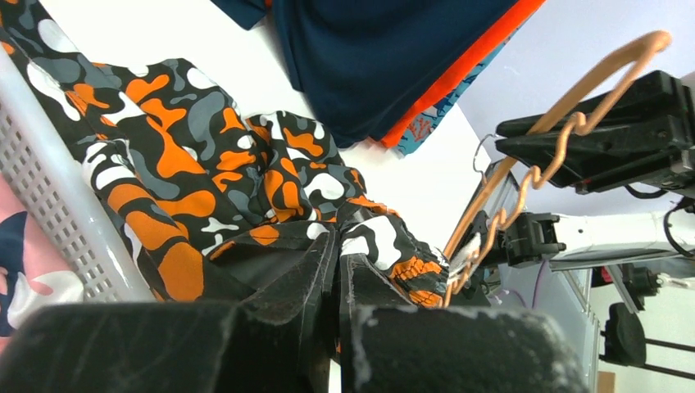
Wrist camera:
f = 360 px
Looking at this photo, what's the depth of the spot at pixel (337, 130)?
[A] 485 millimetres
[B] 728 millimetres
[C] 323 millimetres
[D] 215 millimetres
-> [A] 485 millimetres
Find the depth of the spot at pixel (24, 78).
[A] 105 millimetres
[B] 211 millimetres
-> [B] 211 millimetres
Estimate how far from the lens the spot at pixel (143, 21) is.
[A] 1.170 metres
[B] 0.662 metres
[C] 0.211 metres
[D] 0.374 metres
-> [D] 0.374 metres
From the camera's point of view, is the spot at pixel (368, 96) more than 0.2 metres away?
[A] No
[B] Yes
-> [B] Yes
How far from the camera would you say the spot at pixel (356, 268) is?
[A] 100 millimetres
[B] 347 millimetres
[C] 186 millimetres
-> [A] 100 millimetres
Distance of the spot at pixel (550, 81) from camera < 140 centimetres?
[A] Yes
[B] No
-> [A] Yes
